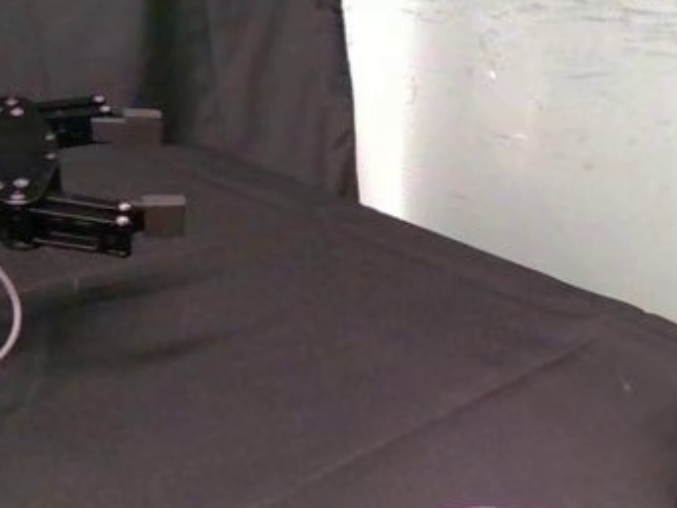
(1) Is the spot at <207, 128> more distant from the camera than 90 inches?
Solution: no
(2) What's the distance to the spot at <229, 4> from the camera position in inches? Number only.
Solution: 36
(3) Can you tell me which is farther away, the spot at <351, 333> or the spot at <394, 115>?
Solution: spot at <394, 115>
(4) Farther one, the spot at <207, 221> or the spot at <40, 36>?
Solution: spot at <40, 36>
